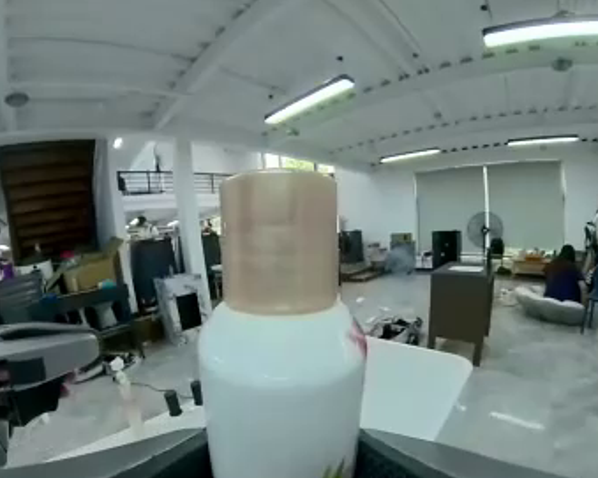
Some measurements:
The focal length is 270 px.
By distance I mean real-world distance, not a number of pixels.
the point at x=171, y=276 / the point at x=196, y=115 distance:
2.2 metres.
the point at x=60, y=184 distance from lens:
3.1 metres.
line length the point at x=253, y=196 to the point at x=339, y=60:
3.2 metres.
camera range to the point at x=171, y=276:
3.1 metres.
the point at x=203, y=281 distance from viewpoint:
3.4 metres.
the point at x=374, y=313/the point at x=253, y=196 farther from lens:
The point at x=374, y=313.
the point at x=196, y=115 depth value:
3.4 metres.
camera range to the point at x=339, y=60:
2.6 metres.
